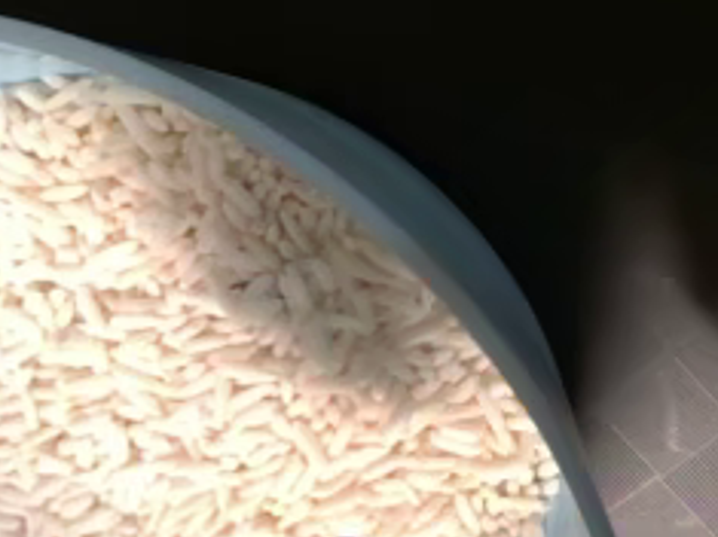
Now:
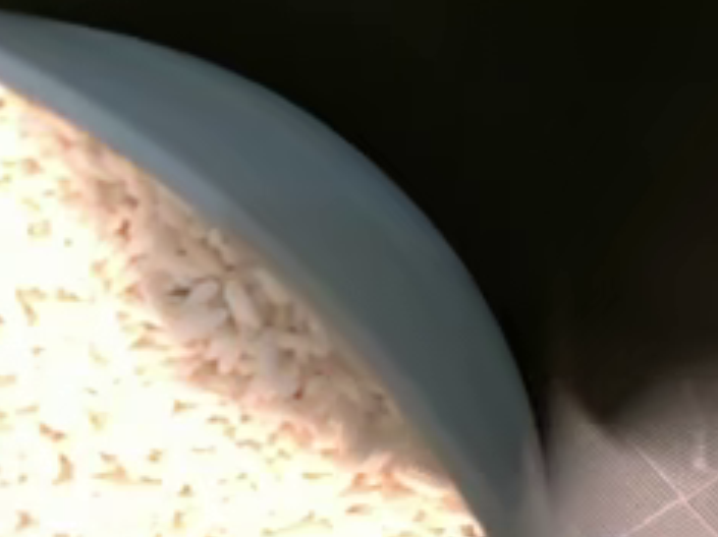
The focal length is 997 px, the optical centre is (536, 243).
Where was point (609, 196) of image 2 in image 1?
[591, 211]
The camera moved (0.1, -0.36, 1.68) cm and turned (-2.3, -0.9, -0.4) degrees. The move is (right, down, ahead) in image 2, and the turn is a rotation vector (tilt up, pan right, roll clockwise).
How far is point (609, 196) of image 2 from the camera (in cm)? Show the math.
Match in image 1: (591, 211)
Lens distortion: small
Without the rotation = (591, 211) rotated by (2.3, 0.9, 0.4) degrees = (607, 171)
Disparity in y = 171 - 196 = -25 px
Pixels from centre = 171 - 243 = -72 px
Depth = (focal length * move down - pixels from centre * move ahead) / disparity = (997 * (-0.36) - (-72) * 1.68) / (-25) = (-358.92 - (-120.96)) / (-25) = -237.96 / (-25) = 9.5 cm
